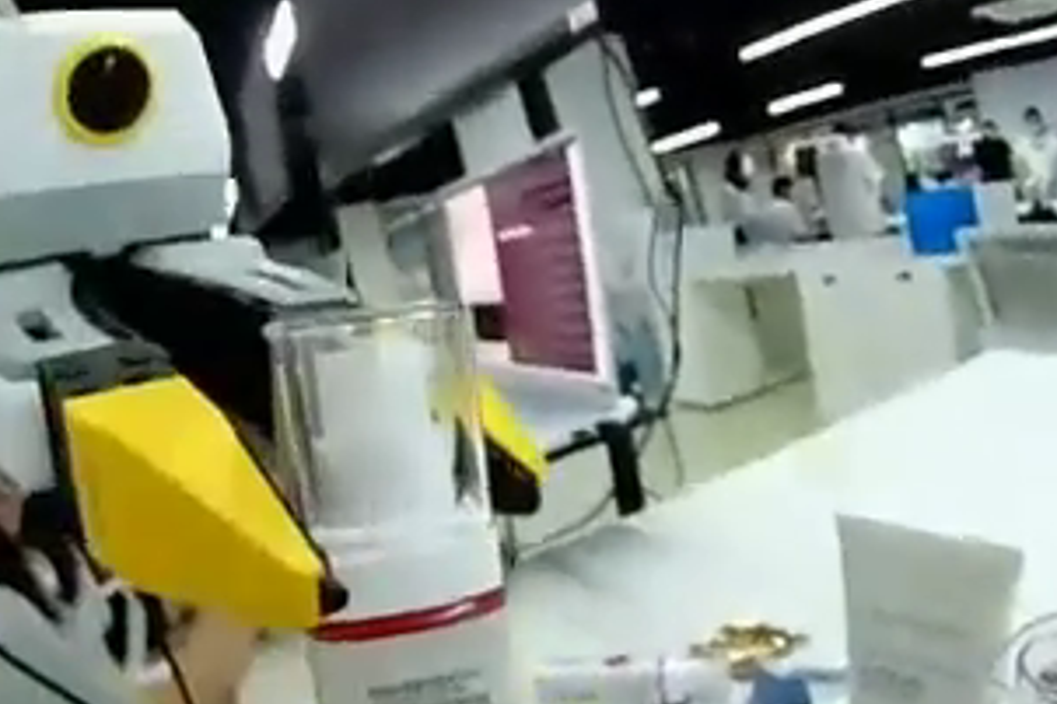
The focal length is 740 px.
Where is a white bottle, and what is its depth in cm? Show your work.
Location: (376, 387)
Endpoints: (312, 670), (509, 644)
Size in pixels = sqrt((509 - 312)**2 + (670 - 644)**2) = 199 px
Physical size ~ 2.7 cm
Distance from the camera = focal length * physical size / size in pixels = 740 * 2.7 / 199 = 10.0 cm
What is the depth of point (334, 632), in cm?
9.2
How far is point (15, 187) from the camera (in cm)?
14.8
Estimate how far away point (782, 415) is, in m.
3.394
